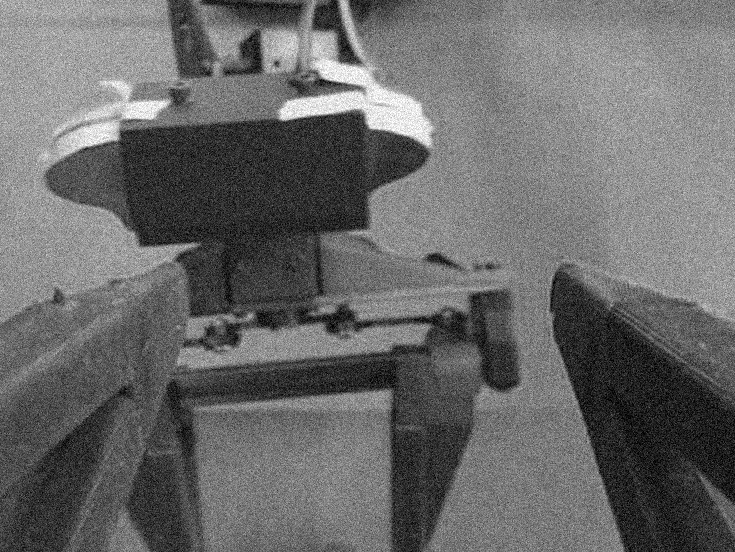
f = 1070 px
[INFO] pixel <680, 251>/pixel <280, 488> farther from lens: pixel <680, 251>
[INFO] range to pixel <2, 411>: 10.3 cm
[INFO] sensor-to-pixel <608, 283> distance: 14.7 cm
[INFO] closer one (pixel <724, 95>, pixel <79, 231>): pixel <79, 231>
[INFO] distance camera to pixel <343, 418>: 44.6 cm
